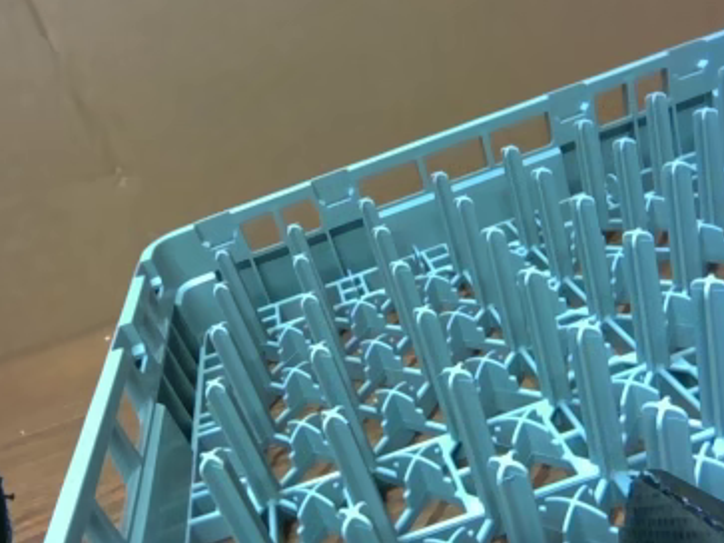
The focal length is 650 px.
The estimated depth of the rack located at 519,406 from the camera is 14.2 inches.
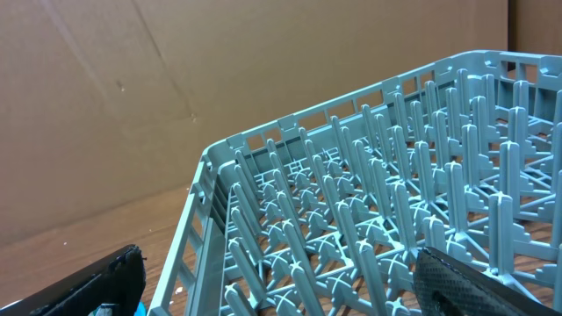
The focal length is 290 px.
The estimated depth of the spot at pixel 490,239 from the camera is 8.8 inches.
